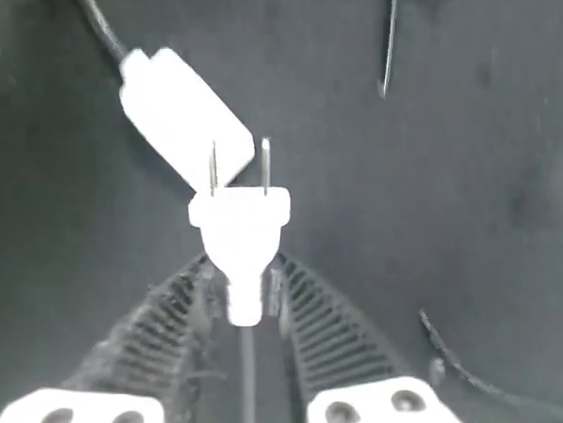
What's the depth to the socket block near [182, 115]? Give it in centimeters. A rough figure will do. approximately 17cm
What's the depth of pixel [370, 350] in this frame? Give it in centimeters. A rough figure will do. approximately 9cm
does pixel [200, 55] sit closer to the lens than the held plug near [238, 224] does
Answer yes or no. no
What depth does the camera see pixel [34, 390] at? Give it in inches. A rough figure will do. approximately 7in
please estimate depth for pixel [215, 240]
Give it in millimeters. approximately 114mm
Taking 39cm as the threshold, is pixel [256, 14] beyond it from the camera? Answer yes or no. no
